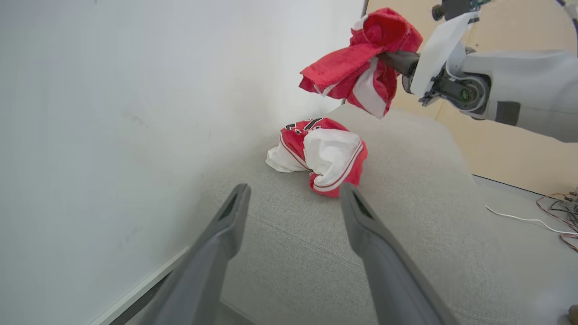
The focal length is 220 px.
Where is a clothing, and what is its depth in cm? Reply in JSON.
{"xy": [319, 149], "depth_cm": 35.3}
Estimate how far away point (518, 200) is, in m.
1.242
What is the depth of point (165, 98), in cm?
40.4
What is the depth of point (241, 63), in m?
0.554
